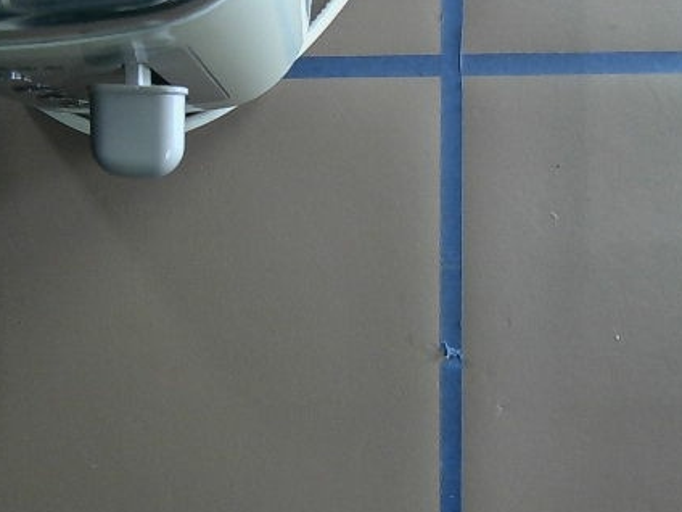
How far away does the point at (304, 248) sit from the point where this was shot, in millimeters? 351 mm.
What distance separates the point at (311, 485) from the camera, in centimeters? 35.8 cm.
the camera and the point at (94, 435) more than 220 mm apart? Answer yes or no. Yes.
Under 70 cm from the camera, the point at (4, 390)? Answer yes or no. Yes.
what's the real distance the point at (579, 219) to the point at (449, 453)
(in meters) 0.125 m.
